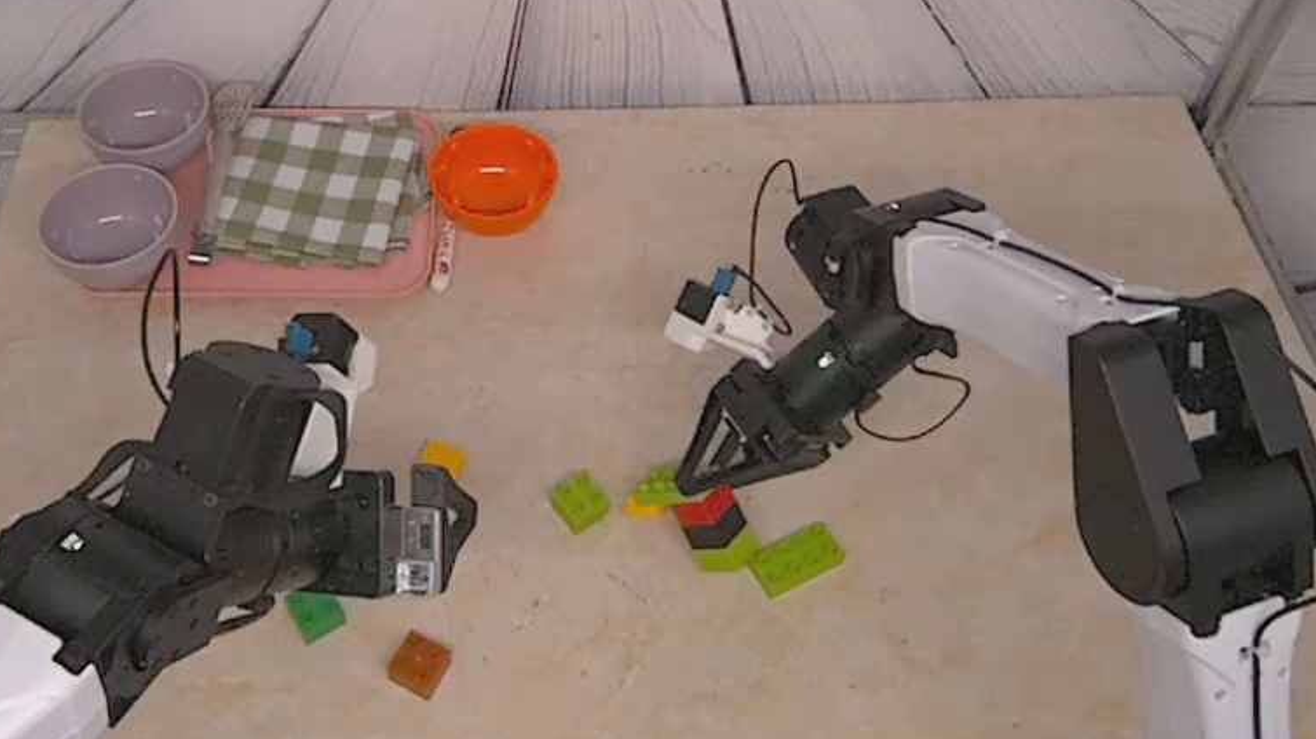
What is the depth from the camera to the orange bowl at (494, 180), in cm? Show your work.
Edge pixels: (429, 180), (560, 180)
True size ≈ 11.4 cm
Apparent size = 560 - 429 = 131 px
Focal length ≈ 1320 px
Depth = focal length · true size / apparent size = 1320 · 11.4 / 131 = 114.9 cm
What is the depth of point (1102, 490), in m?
0.599
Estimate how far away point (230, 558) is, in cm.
60.7
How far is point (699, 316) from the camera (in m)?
0.928
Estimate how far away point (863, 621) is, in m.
0.922
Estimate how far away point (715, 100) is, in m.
1.268
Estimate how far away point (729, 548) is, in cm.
91.4
